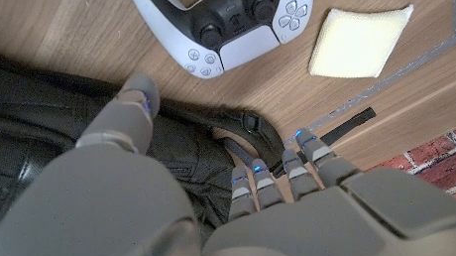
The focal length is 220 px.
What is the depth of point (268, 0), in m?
0.18
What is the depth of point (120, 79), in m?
0.28
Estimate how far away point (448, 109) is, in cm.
43.3
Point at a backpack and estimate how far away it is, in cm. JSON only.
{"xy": [14, 111], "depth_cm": 18.9}
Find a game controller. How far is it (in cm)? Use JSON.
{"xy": [247, 18], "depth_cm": 19.8}
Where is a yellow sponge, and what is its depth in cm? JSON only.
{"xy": [358, 40], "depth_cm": 26.3}
